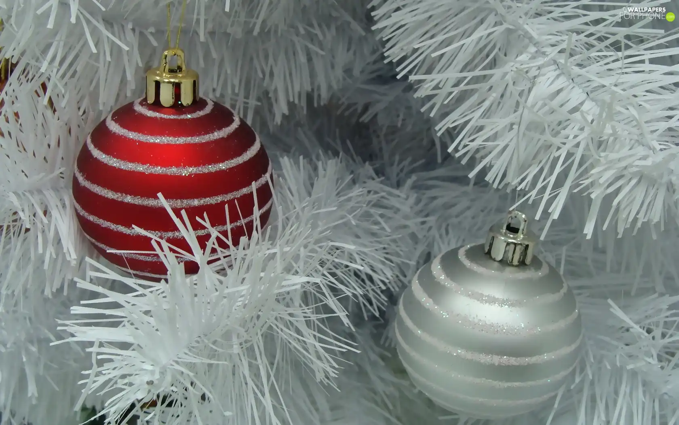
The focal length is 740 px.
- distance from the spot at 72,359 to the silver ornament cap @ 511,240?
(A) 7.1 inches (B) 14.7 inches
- (A)
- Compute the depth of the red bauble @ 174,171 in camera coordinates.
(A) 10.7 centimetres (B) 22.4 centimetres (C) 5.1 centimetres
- (B)
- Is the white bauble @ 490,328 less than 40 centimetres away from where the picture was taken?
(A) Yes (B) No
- (A)
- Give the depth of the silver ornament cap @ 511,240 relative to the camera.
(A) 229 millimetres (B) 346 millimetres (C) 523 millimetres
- (A)
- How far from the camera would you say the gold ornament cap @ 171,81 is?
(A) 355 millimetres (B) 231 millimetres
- (B)
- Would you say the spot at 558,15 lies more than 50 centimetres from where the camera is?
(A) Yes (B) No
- (B)
